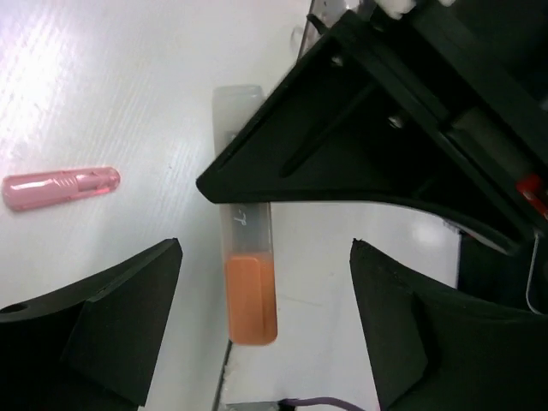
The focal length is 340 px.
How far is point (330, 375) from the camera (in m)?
0.49
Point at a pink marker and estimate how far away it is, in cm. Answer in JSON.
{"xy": [27, 192], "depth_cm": 25.9}
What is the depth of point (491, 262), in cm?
80.0
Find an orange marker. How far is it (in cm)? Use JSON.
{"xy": [246, 223], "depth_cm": 14.1}
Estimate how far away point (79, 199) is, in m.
0.29
